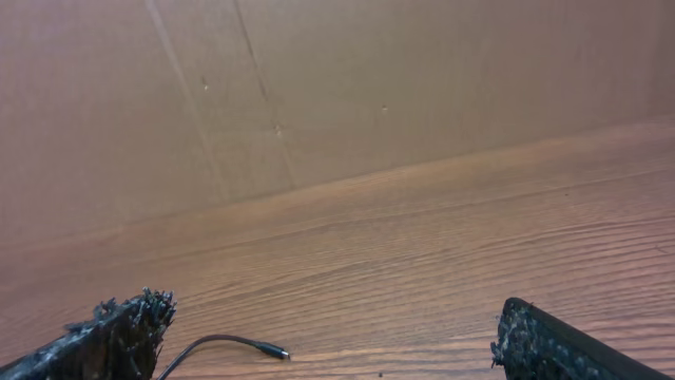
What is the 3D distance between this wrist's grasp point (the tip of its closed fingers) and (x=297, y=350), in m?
0.25

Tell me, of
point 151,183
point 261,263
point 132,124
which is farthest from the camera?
point 151,183

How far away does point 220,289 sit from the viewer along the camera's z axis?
430 mm

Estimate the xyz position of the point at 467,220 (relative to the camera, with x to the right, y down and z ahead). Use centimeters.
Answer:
(16.6, 4.0, 42.7)

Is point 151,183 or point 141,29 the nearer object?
point 141,29

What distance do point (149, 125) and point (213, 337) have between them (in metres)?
0.44

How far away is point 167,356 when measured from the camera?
0.35 m

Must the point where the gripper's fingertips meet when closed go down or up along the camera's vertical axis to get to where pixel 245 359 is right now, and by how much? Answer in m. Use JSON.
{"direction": "down", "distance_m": 0.128}

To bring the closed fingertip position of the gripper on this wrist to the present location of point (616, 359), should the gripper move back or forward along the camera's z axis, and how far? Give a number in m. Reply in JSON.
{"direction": "back", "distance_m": 0.032}

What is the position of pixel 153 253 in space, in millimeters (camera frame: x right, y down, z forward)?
(-303, 110, 569)

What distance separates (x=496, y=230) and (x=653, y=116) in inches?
15.18

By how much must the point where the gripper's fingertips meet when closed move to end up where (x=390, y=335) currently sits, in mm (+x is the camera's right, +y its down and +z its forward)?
(50, 97, 211)

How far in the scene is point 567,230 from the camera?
14.37 inches

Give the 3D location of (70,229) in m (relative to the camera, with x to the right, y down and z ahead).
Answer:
(-0.584, 0.091, 0.747)

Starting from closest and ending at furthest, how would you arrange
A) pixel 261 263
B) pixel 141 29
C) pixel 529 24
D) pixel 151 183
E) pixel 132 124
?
pixel 261 263 → pixel 529 24 → pixel 141 29 → pixel 132 124 → pixel 151 183

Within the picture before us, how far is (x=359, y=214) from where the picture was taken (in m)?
0.51

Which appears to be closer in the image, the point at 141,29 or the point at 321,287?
the point at 321,287

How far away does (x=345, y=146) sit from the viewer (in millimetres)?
617

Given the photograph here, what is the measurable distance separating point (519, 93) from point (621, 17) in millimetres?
164

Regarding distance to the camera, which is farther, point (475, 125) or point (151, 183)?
point (151, 183)

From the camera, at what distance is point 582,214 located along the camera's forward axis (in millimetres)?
381

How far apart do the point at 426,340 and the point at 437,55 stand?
431 millimetres

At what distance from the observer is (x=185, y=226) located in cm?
63.3

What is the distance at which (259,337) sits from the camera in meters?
0.34

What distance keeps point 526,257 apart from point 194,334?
1.185ft

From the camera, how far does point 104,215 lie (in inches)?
28.50

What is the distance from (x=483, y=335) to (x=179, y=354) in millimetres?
296
